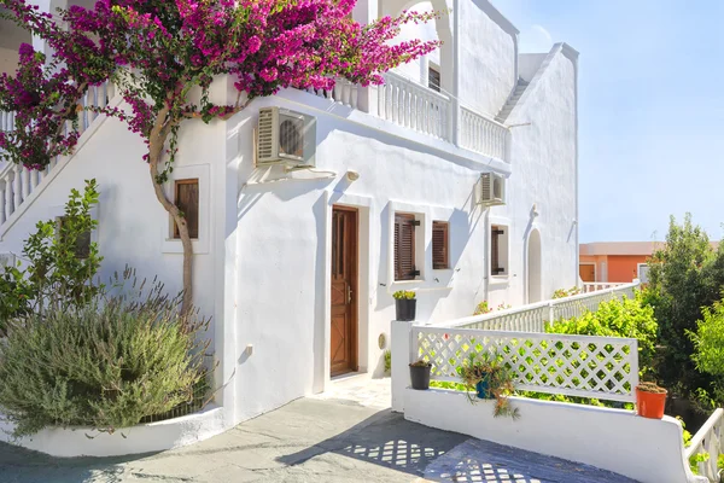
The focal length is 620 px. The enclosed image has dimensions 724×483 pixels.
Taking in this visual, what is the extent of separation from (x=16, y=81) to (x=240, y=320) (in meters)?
4.34

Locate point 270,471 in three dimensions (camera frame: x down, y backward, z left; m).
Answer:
(2.02, -5.41, 0.80)

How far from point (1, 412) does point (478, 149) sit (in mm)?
9328

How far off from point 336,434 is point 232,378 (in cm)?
125

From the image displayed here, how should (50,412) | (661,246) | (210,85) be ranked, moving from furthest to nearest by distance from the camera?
(661,246) > (210,85) > (50,412)

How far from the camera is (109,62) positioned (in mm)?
6984

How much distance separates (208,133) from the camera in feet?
21.9

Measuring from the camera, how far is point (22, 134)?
7949mm

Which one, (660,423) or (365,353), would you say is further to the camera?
(365,353)

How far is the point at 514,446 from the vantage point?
6.31 metres

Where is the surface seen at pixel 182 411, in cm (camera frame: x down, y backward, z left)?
(172, -623, 181)

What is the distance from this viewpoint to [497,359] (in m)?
6.71

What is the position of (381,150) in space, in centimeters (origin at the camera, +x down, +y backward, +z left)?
(-136, -919, -30)

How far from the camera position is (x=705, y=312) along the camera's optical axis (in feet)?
32.5

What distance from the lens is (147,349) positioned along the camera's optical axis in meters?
5.80

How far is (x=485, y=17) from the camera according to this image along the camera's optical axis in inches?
541

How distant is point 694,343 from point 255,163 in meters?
8.62

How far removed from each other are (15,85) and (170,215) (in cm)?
293

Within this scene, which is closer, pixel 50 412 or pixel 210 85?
pixel 50 412

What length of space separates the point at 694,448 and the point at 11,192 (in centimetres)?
913

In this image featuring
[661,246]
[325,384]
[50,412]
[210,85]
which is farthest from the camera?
[661,246]

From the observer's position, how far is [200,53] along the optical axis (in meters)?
6.28
